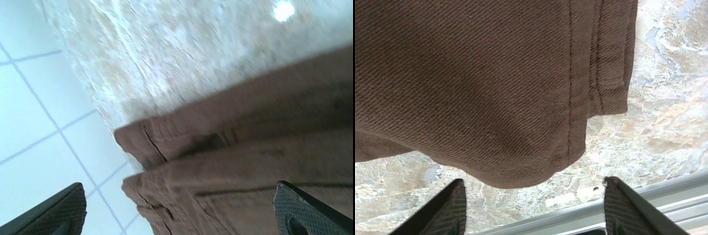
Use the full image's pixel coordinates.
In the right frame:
What's the sideways correction so the jaws line up with the metal rail at (691, 196)?
Options: left by 14 cm | right by 14 cm
Answer:
right by 14 cm
How far forward is the metal rail at (691, 196), measured from the fingertips along where the gripper points?
Options: 21 cm | 10 cm | 42 cm
Answer:
10 cm
How far is the metal rail at (691, 196) displaced vertically from the end effector's aim, in the end effector frame?
Options: up by 11 cm | down by 11 cm
Answer:
down by 11 cm
